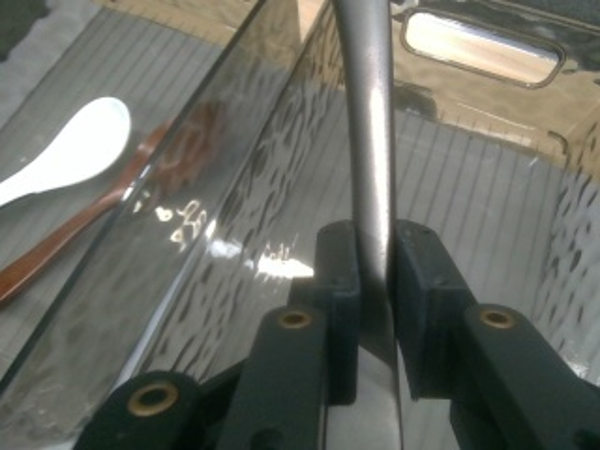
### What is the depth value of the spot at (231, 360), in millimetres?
Roughly 210 mm.

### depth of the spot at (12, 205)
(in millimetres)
The depth is 250 mm.

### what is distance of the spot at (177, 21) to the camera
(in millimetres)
286 mm.

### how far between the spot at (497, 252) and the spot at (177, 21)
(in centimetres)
Just about 25.7 cm.

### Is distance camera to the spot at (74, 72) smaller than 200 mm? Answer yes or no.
no

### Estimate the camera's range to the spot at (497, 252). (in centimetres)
Its depth is about 21.8 cm.

